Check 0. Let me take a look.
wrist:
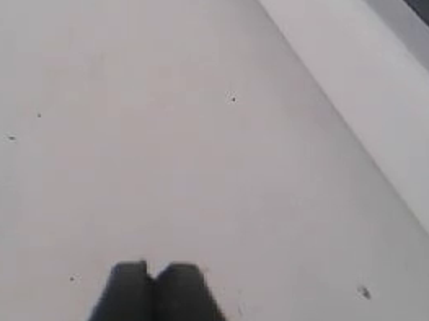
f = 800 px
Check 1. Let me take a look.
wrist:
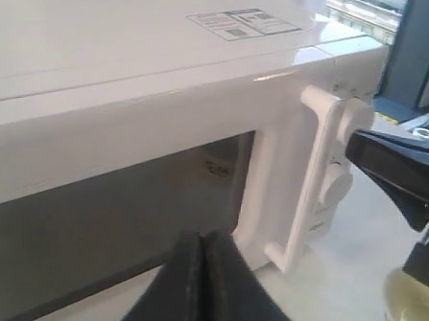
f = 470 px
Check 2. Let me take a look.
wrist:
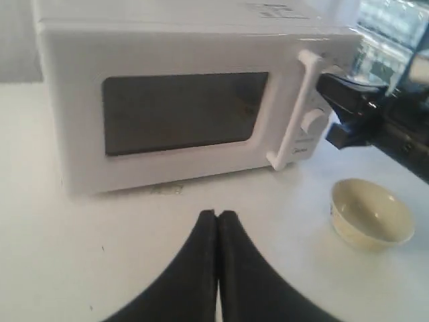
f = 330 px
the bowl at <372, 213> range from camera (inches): 20.5
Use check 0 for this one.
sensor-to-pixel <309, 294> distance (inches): 11.0
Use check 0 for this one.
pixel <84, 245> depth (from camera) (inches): 11.6
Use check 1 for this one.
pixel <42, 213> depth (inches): 11.5
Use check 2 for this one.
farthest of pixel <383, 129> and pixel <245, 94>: pixel <245, 94>
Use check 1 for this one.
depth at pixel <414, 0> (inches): 90.1
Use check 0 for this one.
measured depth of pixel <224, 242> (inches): 11.6
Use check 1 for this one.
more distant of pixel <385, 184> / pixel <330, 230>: pixel <330, 230>
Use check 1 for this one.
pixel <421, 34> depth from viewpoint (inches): 90.8
